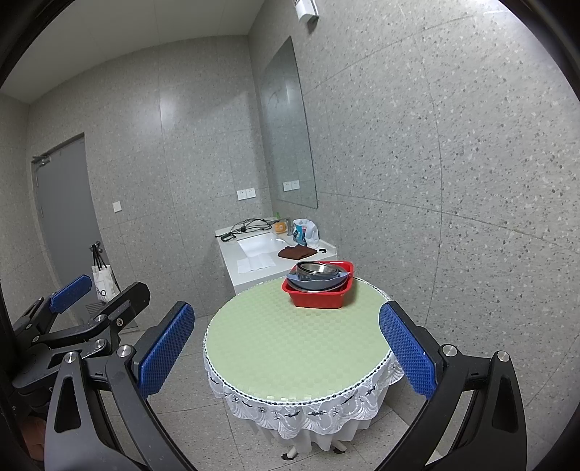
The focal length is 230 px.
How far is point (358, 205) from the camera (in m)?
0.96
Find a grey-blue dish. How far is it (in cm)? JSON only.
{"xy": [316, 283], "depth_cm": 64.4}
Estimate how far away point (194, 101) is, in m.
1.64
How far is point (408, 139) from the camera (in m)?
0.60
